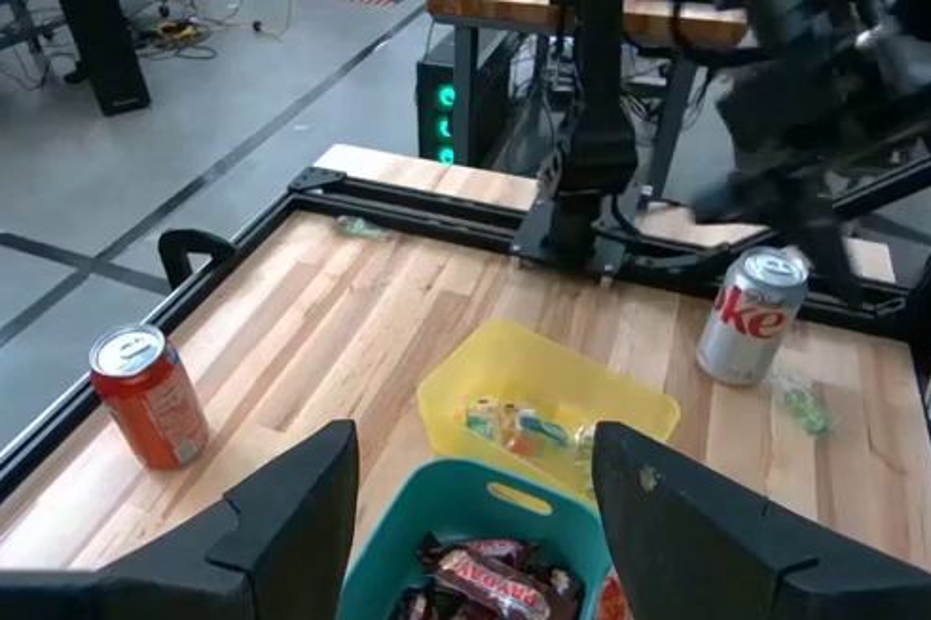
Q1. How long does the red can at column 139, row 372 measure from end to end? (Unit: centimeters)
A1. 12.6 centimeters

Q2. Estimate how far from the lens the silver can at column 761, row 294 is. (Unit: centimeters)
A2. 51.5 centimeters

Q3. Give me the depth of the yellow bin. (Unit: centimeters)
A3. 57.9 centimeters

